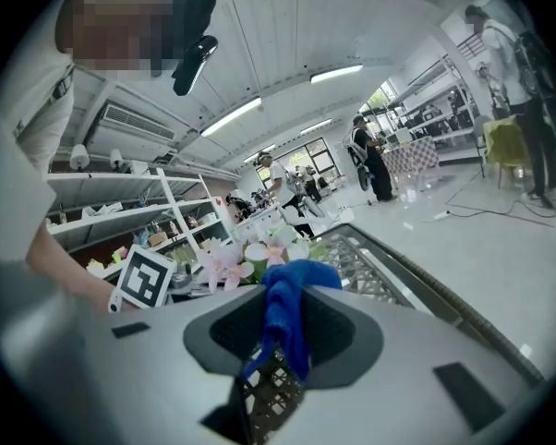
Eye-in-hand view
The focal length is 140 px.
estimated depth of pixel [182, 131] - 203 cm.
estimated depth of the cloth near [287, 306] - 8 cm.
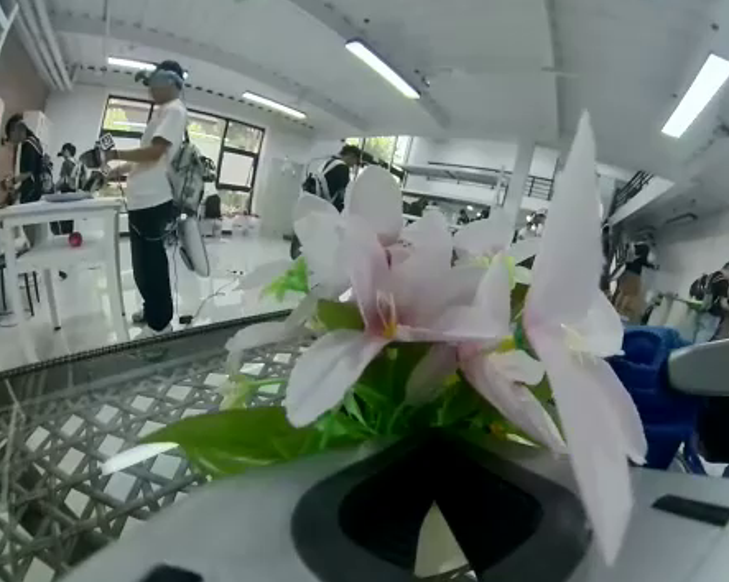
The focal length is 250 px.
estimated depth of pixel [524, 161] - 301 cm.
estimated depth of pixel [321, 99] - 388 cm.
